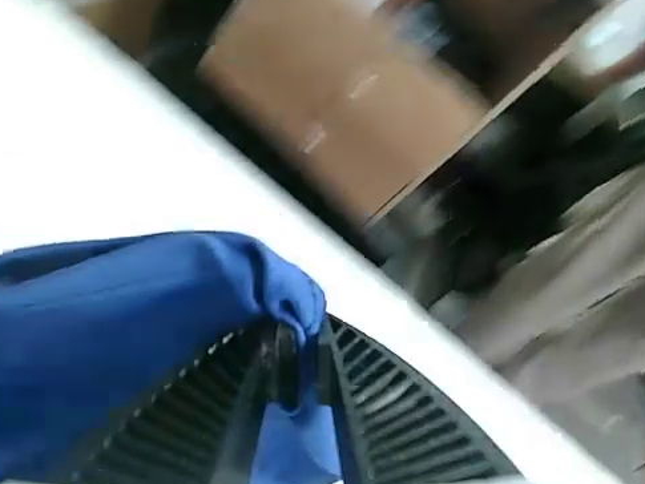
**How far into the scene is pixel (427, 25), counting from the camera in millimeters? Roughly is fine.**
~1386 millimetres

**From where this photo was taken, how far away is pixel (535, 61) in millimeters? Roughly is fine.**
~1133 millimetres

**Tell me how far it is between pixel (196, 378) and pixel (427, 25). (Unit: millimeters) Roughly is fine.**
~1405 millimetres

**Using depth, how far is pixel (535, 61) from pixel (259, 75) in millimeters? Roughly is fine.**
~611 millimetres

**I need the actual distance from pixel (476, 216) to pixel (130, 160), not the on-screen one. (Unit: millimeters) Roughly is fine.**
~1614 millimetres

